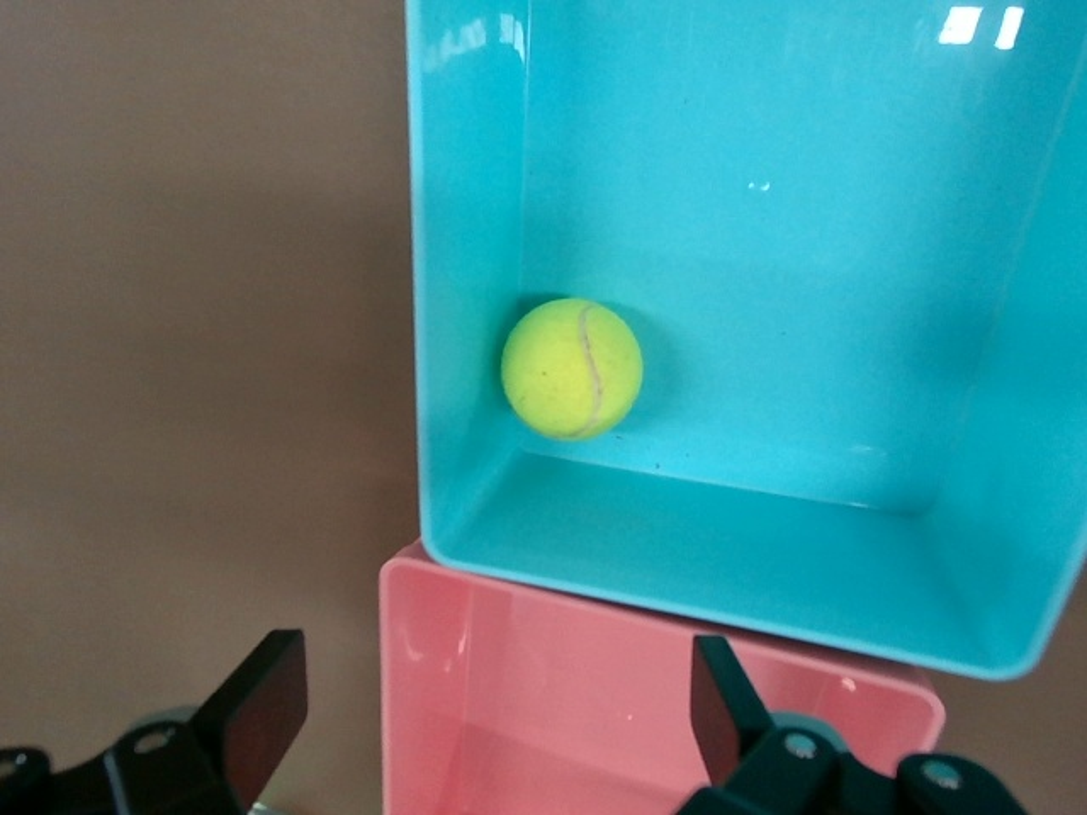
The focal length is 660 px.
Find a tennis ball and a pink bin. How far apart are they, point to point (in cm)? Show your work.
Tennis ball: pixel (571, 355), depth ~ 27.3 cm
Pink bin: pixel (534, 703), depth ~ 41.6 cm
Gap across the image ~ 21.0 cm
Depth gap = 41.6 - 27.3 = 14.3 cm
Straight-line distance = sqrt(gap across the image**2 + depth gap**2) = sqrt(21.0**2 + 14.3**2) = 25.4 cm
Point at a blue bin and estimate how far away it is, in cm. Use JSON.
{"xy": [824, 199], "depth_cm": 26.8}
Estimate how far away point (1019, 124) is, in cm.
24.2
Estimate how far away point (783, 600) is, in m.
0.252
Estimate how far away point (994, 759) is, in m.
0.342
